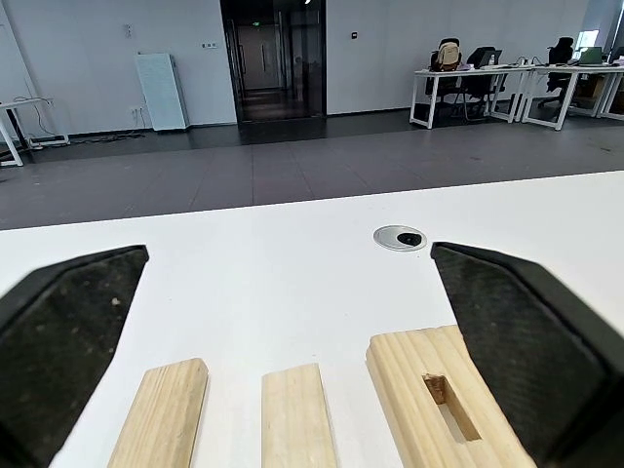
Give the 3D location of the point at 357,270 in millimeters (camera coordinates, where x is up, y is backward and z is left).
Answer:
(-29, -321, -55)

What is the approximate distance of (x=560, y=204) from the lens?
44.6 cm

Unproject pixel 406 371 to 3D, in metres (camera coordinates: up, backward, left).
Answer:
(-0.079, -0.181, -0.061)

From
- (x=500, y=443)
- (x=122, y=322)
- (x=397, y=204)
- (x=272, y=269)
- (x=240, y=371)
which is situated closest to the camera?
(x=122, y=322)

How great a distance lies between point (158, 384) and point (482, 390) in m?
0.192

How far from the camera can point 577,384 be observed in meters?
0.045

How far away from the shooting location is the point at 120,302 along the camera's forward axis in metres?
0.083

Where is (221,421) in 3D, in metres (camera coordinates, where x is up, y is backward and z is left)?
(-0.110, -0.184, 0.053)

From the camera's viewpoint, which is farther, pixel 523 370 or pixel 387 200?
pixel 387 200

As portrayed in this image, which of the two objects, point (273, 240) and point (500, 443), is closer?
point (500, 443)

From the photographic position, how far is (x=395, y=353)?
0.194 meters

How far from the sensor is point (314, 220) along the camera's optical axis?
1.420 feet

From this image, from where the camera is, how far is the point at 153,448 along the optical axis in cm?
15.1

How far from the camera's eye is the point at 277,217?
0.445 m

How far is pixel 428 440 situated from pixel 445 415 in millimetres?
27

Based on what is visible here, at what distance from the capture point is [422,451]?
14.3cm

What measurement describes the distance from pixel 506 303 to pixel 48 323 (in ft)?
0.304

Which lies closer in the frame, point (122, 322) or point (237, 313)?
point (122, 322)

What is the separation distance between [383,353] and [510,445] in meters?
0.075

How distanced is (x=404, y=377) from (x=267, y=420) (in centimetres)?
8.4

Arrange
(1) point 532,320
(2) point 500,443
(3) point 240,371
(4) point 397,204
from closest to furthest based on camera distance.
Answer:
(1) point 532,320 < (2) point 500,443 < (3) point 240,371 < (4) point 397,204

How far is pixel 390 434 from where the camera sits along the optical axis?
17.2 centimetres

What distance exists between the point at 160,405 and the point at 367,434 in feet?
0.397
